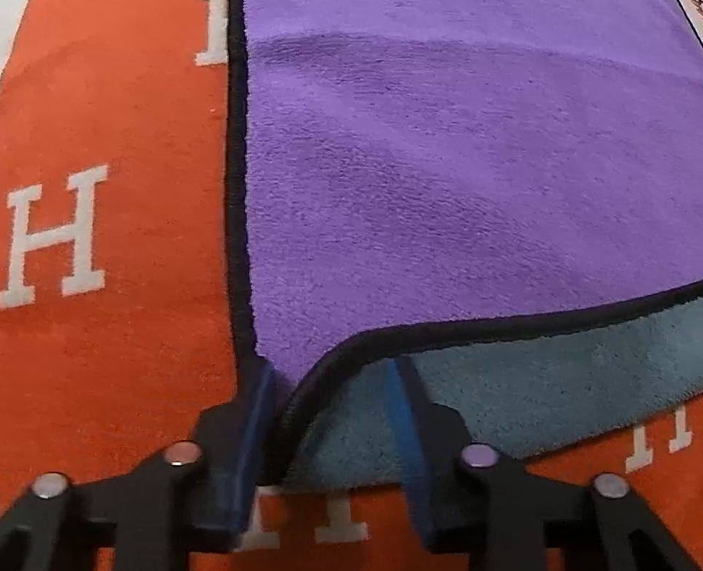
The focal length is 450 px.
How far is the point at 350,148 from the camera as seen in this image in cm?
14.8

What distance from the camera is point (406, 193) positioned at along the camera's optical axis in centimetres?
14.8

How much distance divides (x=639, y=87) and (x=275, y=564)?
262 millimetres

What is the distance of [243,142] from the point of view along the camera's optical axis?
0.145m

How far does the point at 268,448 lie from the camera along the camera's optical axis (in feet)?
0.354

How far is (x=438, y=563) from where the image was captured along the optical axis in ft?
0.432

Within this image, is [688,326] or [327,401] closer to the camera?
[327,401]

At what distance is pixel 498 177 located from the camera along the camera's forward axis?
0.504 ft

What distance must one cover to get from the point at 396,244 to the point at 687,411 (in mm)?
156

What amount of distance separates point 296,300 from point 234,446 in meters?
0.060

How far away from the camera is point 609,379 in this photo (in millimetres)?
139

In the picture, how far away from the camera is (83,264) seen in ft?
0.438

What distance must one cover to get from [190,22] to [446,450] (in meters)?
0.183

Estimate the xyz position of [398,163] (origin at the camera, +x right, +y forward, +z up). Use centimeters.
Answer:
(1.6, 14.9, 4.2)

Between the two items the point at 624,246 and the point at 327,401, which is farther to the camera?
the point at 624,246

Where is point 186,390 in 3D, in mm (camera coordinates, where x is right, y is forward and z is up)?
(-52, 132, -34)

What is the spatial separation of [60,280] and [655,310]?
225 mm

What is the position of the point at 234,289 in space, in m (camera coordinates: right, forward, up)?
(-0.036, 0.135, -0.001)

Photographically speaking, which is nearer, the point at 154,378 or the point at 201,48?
the point at 154,378

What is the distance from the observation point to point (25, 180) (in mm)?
135

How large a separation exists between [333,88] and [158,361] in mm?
114
